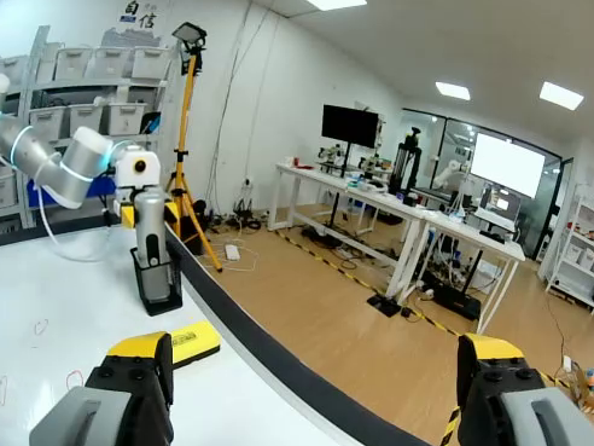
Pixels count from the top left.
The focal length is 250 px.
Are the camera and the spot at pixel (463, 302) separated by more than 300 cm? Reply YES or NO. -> NO
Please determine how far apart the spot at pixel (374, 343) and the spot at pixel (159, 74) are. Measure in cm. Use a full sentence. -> The real-world distance between the spot at pixel (374, 343) and the spot at pixel (159, 74) is approximately 231.8 cm.
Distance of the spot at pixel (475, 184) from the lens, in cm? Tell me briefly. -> The depth of the spot at pixel (475, 184) is 233.5 cm.
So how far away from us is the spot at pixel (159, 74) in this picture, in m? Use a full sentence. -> From the lens, the spot at pixel (159, 74) is about 1.386 m away.
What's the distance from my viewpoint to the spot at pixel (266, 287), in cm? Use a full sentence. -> The z-distance from the camera to the spot at pixel (266, 287) is 182.9 cm.
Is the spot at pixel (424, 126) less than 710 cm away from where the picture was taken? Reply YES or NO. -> YES
